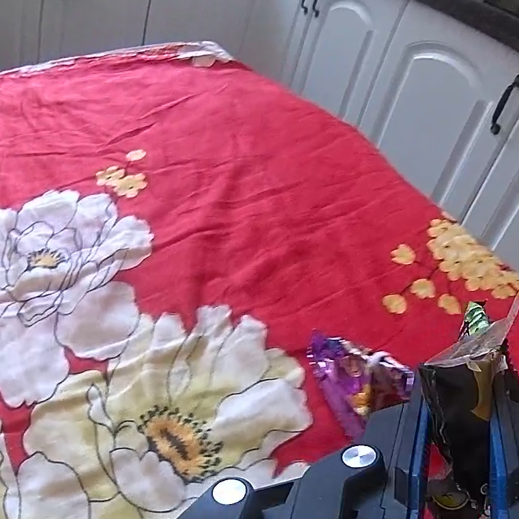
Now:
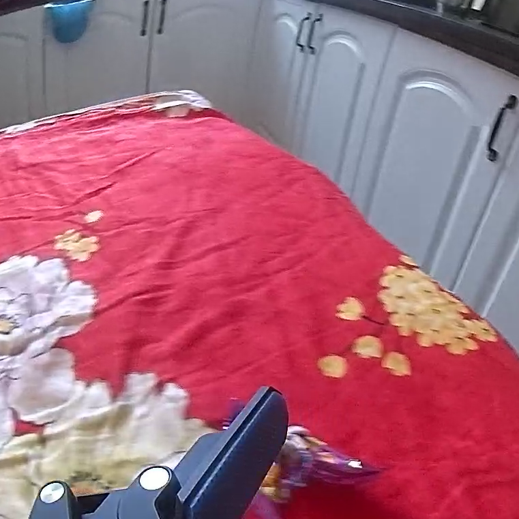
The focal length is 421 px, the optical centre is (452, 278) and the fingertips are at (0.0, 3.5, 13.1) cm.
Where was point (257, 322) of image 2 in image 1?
[321, 261]
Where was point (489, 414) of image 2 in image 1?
out of view
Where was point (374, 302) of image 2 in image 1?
[424, 250]
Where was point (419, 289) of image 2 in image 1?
[463, 241]
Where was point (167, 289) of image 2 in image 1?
[228, 227]
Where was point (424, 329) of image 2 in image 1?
[470, 276]
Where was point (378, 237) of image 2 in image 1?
[419, 193]
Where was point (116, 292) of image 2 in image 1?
[174, 228]
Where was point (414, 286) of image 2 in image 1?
[458, 238]
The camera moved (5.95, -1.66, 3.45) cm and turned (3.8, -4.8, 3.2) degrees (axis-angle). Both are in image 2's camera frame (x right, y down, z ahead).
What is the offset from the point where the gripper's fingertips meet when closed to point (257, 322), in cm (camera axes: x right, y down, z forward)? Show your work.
In image 1: (321, 261)
Lens distortion: too large to triangulate
Depth by eye: about 24.7 cm
Right of the camera: about -12.4 cm
Down from the camera: about 2.8 cm
Offset = (right, down, depth) - fingertips = (-12.4, 2.8, 24.7) - (0.0, 3.5, 13.1) = (-12.4, -0.7, 11.6) cm
Between the fingers? no
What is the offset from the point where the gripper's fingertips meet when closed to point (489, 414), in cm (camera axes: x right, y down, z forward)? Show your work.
In image 1: out of view, so can't triangulate
Depth by eye: about 24.7 cm
Right of the camera: about 2.3 cm
Down from the camera: about 8.4 cm
Offset = (right, down, depth) - fingertips = (2.3, 8.4, 24.7) - (0.0, 3.5, 13.1) = (2.3, 4.9, 11.6) cm
Between the fingers? no
